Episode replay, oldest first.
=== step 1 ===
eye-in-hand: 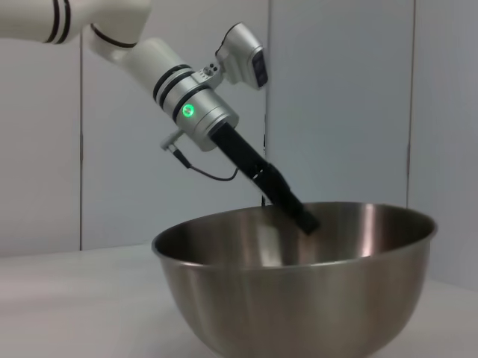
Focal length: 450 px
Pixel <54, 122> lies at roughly 31in from the camera.
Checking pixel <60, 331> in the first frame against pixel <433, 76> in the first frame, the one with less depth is pixel <60, 331> in the first frame.
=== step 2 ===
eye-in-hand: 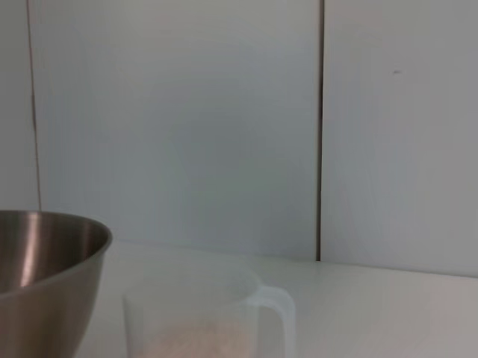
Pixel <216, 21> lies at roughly 21in from the camera.
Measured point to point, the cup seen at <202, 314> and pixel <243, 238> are 7in apart.
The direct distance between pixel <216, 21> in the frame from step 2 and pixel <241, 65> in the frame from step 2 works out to 2in.
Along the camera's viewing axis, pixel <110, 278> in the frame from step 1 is 25in out.
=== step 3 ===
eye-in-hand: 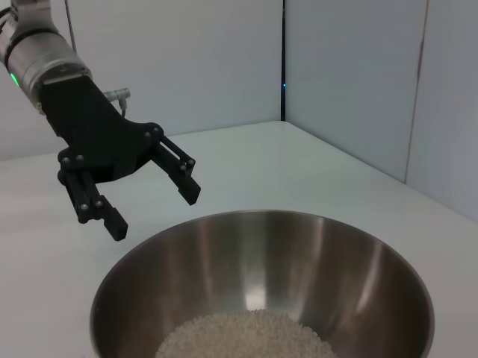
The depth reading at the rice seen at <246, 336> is 15in.
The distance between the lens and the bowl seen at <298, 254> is 16in.
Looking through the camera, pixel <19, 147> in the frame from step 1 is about 30in away.
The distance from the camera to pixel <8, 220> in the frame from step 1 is 30in.
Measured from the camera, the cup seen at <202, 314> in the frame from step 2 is 15in away.
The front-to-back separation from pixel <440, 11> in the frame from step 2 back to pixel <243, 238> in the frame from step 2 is 4in.
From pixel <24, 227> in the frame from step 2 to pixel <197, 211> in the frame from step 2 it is 10in.
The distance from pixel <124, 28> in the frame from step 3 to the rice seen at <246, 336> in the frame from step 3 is 24in.
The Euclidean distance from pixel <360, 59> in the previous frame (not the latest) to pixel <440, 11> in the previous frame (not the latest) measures 3in.
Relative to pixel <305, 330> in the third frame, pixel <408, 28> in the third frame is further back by 8in.
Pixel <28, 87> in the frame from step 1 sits 30in from the camera.
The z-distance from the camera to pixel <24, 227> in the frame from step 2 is 14in.
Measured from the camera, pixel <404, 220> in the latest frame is 22in away.
